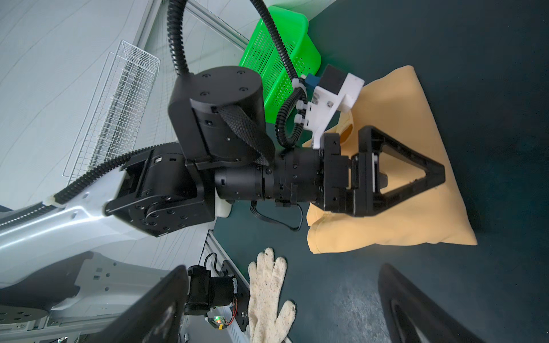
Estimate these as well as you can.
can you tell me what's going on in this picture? a robot arm with a black gripper is reaching over a yellowish-orange cloth on a dark surface, with a green basket and a white wire basket nearby.
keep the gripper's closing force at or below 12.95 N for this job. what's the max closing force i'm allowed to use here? 12.95 N
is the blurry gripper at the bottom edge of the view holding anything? no, it looks empty
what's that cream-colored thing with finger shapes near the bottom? it's a fabric work glove.
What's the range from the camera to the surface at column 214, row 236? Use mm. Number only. 711
